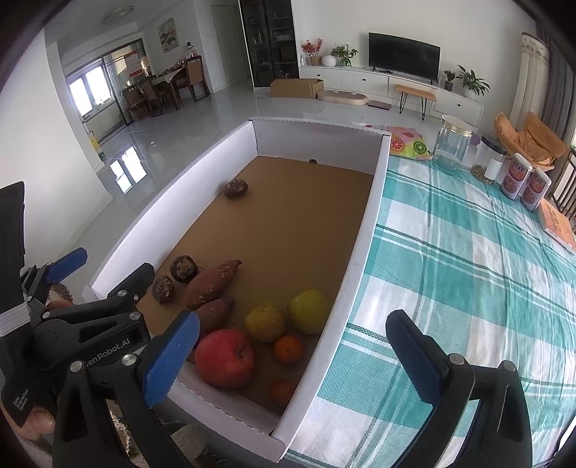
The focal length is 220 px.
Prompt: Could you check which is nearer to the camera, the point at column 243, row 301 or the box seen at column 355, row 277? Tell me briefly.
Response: That would be the box seen at column 355, row 277.

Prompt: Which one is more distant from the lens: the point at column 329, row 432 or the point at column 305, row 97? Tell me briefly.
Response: The point at column 305, row 97, it's more distant.

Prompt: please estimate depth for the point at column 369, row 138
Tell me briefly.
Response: It's 36.1 centimeters away.

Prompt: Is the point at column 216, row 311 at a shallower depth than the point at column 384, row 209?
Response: yep

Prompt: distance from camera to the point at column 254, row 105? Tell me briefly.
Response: That's 236.8 centimeters.

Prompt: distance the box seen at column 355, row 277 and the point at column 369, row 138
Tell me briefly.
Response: Around 30.3 centimeters.

